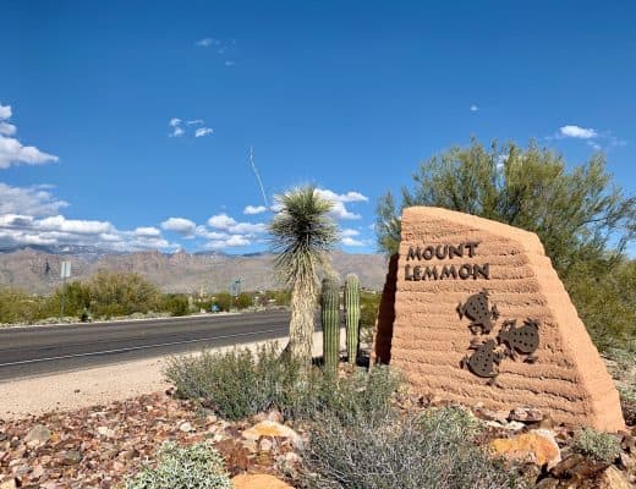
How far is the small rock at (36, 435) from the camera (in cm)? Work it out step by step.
Endpoints: (26, 434), (51, 434)
Real span ≈ 29.0 cm
Span in the image = 51 - 26 = 25 px
Focal length ≈ 530 px
Depth = focal length · real span / span in the image = 530 · 29.0 / 25 = 614.8 cm
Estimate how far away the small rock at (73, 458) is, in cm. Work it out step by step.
Endpoints: (61, 457), (82, 457)
Real span ≈ 21.5 cm
Span in the image = 82 - 61 = 21 px
Depth = focal length · real span / span in the image = 530 · 21.5 / 21 = 542.6 cm
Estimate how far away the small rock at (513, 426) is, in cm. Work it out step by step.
Endpoints: (505, 424), (524, 427)
Real span ≈ 24.6 cm
Span in the image = √((524 - 505)² + (427 - 424)²) = 19 px
Depth = focal length · real span / span in the image = 530 · 24.6 / 19 = 686.2 cm
